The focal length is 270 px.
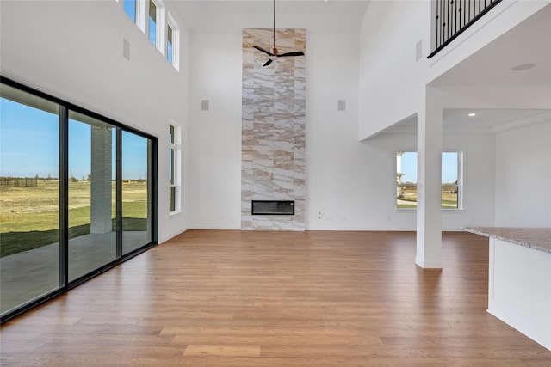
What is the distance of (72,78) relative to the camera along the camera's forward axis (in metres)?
3.24

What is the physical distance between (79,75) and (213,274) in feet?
10.2

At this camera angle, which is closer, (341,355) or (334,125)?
(341,355)

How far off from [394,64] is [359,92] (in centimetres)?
249

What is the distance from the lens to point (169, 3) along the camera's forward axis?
20.4ft

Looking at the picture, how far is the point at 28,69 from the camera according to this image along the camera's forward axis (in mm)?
2631

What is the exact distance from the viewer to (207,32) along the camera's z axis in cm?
773

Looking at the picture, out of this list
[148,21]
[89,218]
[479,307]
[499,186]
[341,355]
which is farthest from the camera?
[499,186]

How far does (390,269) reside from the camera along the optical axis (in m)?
4.24

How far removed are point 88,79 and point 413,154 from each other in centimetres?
777

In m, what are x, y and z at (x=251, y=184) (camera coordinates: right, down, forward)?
(-0.68, 0.02, 7.77)

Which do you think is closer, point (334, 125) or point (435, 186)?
point (435, 186)

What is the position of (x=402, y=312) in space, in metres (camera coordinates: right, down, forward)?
(1.31, 1.33, 2.80)

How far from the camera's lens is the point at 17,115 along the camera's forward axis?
2.67 metres

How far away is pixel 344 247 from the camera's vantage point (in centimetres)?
568

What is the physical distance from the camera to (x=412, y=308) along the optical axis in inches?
114

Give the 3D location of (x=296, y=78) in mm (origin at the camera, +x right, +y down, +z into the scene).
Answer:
(605, -3015, 7801)

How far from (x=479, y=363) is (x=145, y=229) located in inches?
213

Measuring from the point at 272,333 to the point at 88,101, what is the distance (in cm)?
354

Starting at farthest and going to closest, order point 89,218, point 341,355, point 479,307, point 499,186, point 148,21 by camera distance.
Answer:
point 499,186 > point 148,21 > point 89,218 > point 479,307 > point 341,355

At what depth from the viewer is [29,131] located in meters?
2.81

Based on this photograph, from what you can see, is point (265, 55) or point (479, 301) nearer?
point (479, 301)

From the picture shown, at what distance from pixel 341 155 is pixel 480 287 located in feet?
16.1
